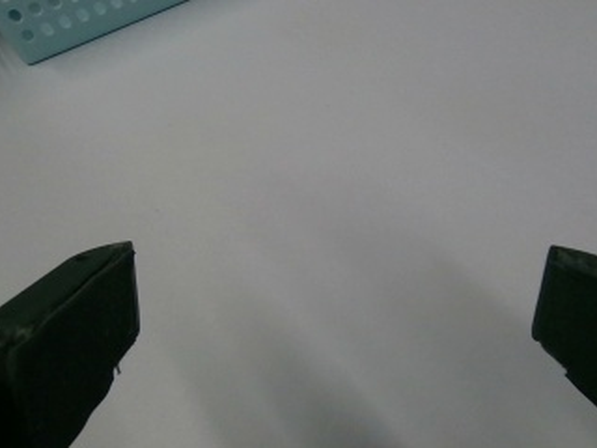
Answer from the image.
Which of these is closer to the viewer: the surface at (250, 364) or the surface at (77, 118)? Tell me briefly. Closer: the surface at (250, 364)
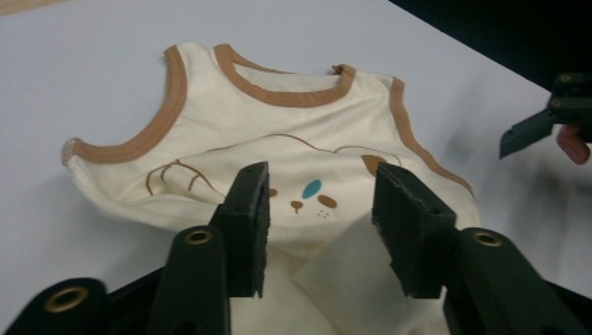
Which of these is closer to the viewer: the surface at (3, 169) or the surface at (78, 291)? Tell me briefly. Closer: the surface at (78, 291)
